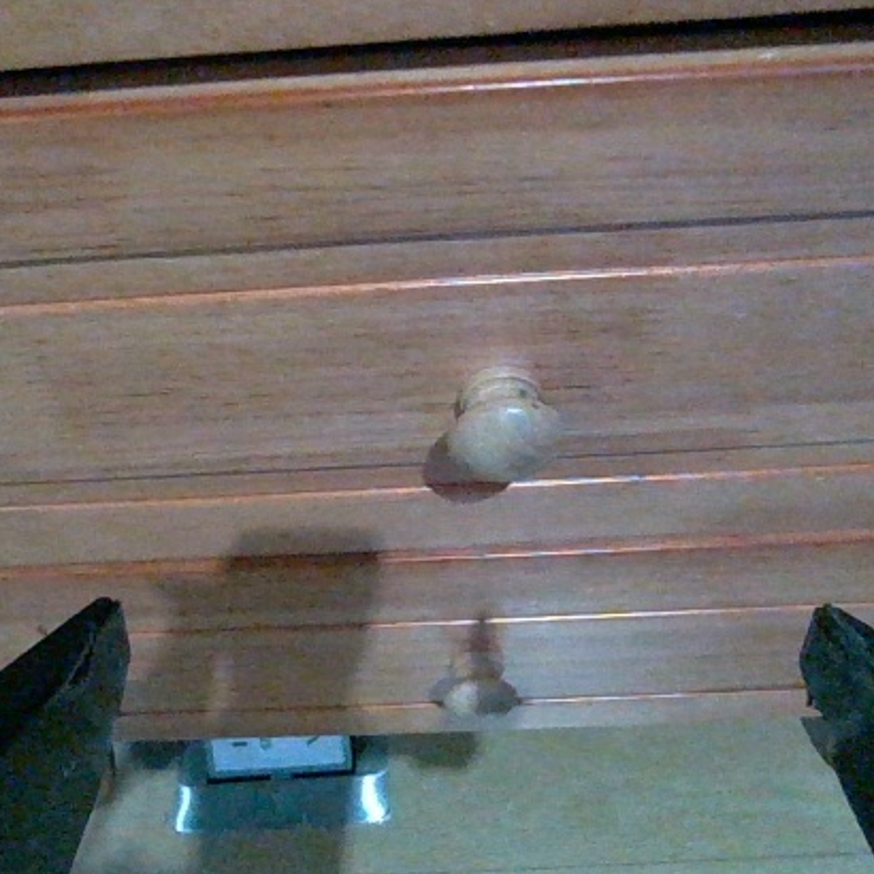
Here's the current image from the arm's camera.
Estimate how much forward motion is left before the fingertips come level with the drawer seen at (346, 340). Around 8 cm.
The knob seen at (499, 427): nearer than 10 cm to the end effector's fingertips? Yes.
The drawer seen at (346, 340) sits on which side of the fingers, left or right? Left.
